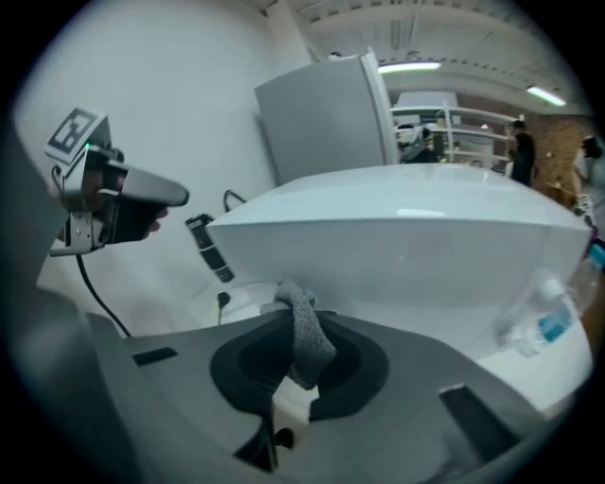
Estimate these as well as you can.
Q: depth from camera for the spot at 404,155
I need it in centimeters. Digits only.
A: 101.8
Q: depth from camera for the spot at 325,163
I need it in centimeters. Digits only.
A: 59.9
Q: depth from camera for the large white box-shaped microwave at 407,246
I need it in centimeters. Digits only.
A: 8.8
